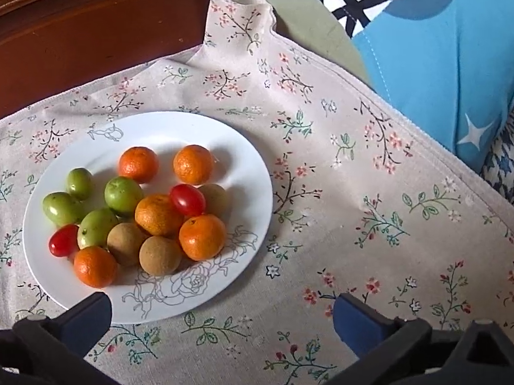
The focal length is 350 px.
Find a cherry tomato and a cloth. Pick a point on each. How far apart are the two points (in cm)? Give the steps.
Cherry tomato: pixel (188, 199), depth ≈ 23.7 cm
Cloth: pixel (380, 216), depth ≈ 25.6 cm
Offset across the image ≈ 14.7 cm
Depth offset = 25.6 - 23.7 = 1.9 cm
Total distance = √(offset across the image² + depth offset²) = √(14.7² + 1.9²) = 14.8 cm
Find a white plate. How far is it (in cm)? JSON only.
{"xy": [140, 297], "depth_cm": 22.7}
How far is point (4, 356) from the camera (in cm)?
7.4
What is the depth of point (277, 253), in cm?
24.3
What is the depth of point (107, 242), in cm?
23.9
